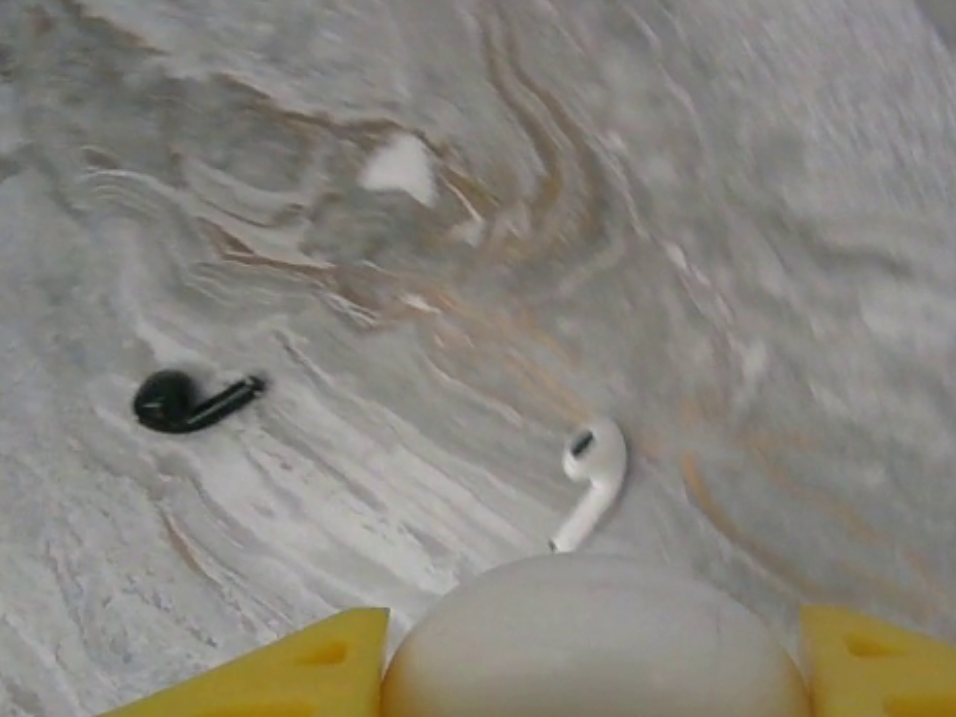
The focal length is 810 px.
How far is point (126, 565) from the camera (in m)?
0.21
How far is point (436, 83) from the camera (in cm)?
21.7
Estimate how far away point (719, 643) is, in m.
0.08
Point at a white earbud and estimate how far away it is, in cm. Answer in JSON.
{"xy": [595, 451], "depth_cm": 18.9}
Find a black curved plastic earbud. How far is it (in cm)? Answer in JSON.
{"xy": [168, 406], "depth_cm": 20.4}
